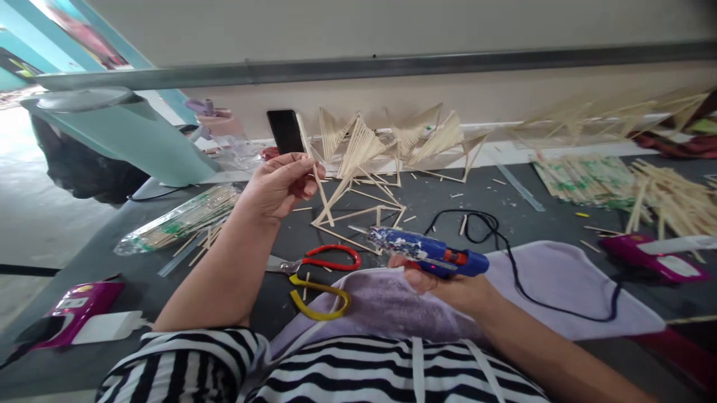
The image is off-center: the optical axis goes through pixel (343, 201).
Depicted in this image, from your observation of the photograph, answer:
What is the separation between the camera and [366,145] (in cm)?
44.8

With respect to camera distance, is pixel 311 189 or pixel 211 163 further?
pixel 211 163

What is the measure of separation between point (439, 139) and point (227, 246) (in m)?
0.532

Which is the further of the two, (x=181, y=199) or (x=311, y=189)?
(x=181, y=199)

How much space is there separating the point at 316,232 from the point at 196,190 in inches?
14.84

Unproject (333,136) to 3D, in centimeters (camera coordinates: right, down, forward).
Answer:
(-2.9, -24.5, 50.2)

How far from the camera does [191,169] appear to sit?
0.467 m

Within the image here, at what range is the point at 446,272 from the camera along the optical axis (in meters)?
0.174

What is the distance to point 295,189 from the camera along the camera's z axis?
0.233 m

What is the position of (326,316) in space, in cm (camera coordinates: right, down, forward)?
(-2.6, 22.4, 26.0)

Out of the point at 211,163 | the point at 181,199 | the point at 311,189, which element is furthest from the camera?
the point at 211,163

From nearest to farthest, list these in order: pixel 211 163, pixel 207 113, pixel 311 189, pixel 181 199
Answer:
pixel 311 189, pixel 207 113, pixel 181 199, pixel 211 163

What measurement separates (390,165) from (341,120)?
0.236 metres

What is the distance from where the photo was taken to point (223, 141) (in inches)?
17.28

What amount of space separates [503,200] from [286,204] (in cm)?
50.3

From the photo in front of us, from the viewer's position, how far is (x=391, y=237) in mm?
167

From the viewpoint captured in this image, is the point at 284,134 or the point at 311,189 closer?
the point at 311,189

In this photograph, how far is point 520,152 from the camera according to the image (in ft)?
1.817

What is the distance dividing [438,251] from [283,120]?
55.0 cm

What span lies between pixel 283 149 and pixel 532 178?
709mm

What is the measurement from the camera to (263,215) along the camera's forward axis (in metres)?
0.209

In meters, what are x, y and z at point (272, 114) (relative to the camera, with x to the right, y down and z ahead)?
(-0.196, -0.314, 0.484)

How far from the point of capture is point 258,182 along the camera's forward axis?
7.78 inches
